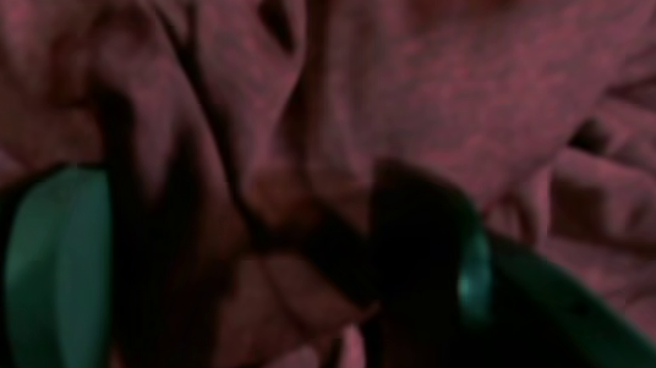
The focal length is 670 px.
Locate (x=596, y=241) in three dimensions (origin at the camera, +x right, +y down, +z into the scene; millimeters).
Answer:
(55, 12, 149)

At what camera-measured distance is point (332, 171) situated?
0.389ft

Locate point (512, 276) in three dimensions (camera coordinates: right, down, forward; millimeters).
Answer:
(22, 11, 84)

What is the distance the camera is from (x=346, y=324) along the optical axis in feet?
0.387

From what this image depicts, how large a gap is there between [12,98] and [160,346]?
48 millimetres

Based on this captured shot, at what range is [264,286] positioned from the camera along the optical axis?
114 mm

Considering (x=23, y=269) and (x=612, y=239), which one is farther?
(x=612, y=239)

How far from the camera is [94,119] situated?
0.359ft

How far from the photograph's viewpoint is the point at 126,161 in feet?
0.358

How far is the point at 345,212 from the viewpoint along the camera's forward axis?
4.68 inches

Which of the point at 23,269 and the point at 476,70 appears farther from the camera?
the point at 476,70

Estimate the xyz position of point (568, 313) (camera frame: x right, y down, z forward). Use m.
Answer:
(0.026, 0.015, 0.078)

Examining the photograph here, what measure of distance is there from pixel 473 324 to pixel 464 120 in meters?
0.051

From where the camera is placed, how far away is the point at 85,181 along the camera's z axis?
0.302ft

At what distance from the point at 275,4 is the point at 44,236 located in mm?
60

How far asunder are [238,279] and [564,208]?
72mm

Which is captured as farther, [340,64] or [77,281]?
[340,64]

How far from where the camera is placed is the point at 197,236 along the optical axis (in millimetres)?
112

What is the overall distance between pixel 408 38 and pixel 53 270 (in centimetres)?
7.5

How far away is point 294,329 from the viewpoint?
11.5 centimetres

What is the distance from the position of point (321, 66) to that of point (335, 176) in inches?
0.77
